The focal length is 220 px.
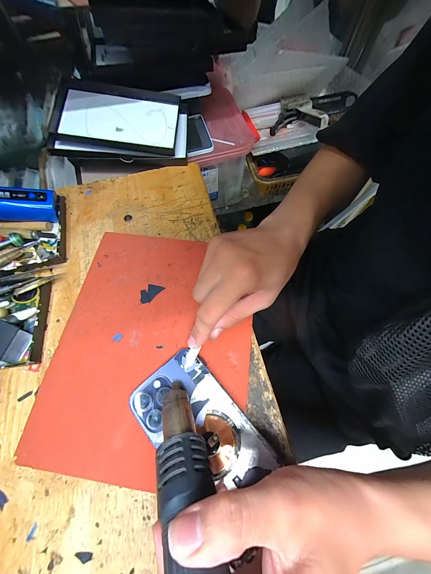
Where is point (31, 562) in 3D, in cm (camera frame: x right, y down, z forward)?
(-14.7, 22.1, 17.9)

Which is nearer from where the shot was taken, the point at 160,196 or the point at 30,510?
the point at 30,510

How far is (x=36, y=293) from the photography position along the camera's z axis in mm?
255

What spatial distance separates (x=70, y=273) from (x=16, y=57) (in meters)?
0.636

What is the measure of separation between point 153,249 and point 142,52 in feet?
0.972

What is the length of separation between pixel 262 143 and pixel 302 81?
151mm

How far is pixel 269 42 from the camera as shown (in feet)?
1.396

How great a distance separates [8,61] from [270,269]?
0.809m

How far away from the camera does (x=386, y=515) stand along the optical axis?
0.138m

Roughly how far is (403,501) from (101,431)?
0.239 meters

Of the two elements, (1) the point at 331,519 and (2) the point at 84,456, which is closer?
(1) the point at 331,519

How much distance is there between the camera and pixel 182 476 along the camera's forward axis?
0.440ft

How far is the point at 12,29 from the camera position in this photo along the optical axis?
0.493m

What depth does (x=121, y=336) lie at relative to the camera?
9.42 inches

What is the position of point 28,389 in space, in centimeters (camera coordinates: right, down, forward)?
(-19.1, 10.4, 22.7)

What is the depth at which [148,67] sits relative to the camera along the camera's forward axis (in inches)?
13.31

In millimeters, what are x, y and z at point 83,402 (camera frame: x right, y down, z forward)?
(-127, 112, 214)

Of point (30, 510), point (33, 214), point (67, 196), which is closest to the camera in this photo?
point (30, 510)

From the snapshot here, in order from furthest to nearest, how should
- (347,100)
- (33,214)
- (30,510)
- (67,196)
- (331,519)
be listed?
(347,100) → (67,196) → (33,214) → (30,510) → (331,519)

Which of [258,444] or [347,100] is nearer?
[258,444]

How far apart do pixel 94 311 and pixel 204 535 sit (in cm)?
21.4

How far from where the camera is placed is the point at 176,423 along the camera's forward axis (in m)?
0.166

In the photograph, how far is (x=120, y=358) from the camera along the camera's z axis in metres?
0.230
